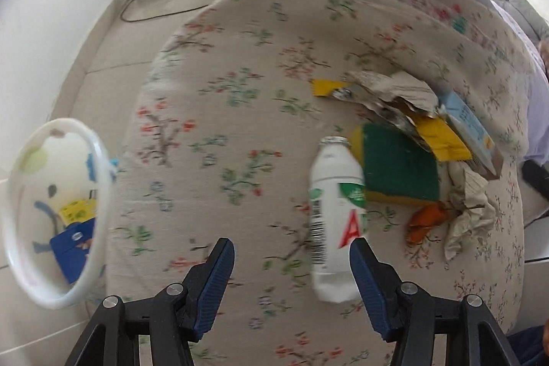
> How much is the width of the white plastic bottle seen at (335, 219) in cm? Roughly is fine. Write numbers in words.
Three centimetres
> Is it the light blue carton seen at (473, 131) or the yellow packet seen at (442, 139) that's closer to the camera?
The yellow packet
> Give me the depth of the crumpled tissue seen at (469, 208). Give it in cm. Roughly is fine. Write numbers in words.
Eighteen centimetres
> Between the orange scrap seen at (427, 223) and the white bin seen at (97, 169), which is further from where the shot was taken?
The orange scrap
